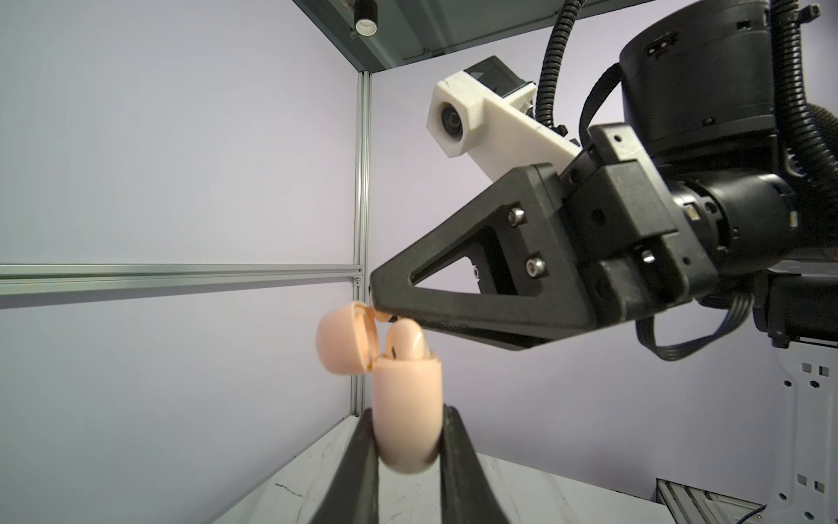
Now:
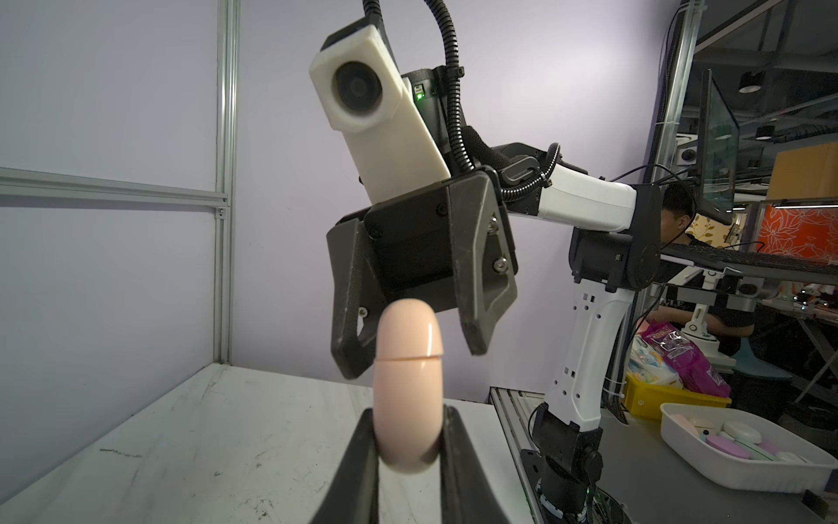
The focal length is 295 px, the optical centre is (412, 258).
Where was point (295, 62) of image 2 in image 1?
[412, 149]
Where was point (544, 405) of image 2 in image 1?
[751, 517]
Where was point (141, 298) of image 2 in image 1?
[304, 354]
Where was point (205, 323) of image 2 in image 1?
[345, 377]
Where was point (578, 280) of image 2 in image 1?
[782, 344]
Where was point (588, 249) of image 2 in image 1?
[789, 300]
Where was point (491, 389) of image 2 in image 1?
[659, 483]
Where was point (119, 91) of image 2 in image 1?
[296, 200]
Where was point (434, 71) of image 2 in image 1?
moved
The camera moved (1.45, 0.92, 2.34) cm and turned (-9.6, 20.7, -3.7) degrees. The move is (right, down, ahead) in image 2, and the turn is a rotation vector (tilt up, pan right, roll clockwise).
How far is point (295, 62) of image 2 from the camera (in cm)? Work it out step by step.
Same point in image 1: (412, 149)
Lens distortion: small, but non-square pixels can throw off triangulation
Depth by eye ≈ 70.2 cm
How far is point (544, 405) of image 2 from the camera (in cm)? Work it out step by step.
Same point in image 1: (751, 517)
Lens distortion: small, but non-square pixels can throw off triangulation
Depth by eye ≈ 46.2 cm
